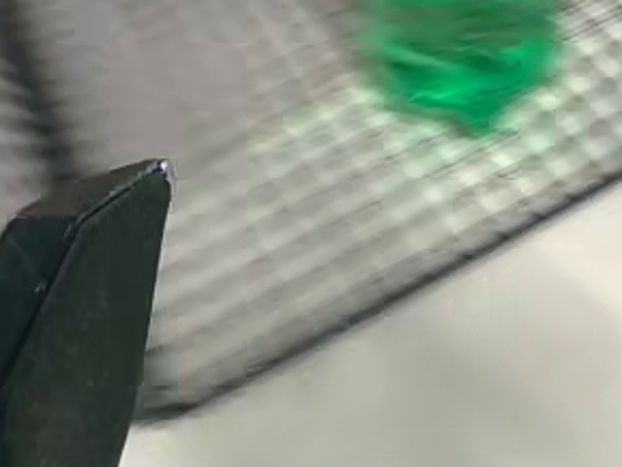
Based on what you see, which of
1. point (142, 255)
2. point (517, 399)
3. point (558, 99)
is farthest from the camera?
point (558, 99)

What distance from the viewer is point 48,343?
7.1 centimetres

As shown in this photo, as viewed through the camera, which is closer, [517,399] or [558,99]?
[517,399]

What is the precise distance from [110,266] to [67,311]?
1.1 centimetres

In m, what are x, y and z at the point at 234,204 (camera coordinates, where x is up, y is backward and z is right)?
(0.009, -0.269, -0.023)

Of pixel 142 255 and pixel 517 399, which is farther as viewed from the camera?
pixel 517 399

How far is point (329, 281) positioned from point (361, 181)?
0.036m

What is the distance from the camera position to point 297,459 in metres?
0.221

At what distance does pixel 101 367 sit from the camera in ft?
0.271

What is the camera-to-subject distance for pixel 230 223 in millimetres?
265

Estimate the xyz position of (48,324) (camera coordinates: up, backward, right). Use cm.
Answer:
(-0.7, -7.1, -2.1)

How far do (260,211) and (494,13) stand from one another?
0.093m

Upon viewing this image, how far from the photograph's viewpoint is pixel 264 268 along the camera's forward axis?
0.253m

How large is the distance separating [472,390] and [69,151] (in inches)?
6.33

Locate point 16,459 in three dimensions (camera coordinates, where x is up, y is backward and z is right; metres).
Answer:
(-0.017, -0.066, -0.022)

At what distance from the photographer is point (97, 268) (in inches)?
3.19

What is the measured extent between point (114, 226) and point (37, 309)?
0.018 metres

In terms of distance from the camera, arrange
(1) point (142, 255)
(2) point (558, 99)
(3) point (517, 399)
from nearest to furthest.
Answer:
1. (1) point (142, 255)
2. (3) point (517, 399)
3. (2) point (558, 99)

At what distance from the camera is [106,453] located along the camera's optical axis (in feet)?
0.275

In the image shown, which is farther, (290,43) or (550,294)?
(290,43)

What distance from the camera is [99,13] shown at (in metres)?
0.334

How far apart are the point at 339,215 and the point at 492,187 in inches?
1.84

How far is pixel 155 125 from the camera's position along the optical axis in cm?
29.5
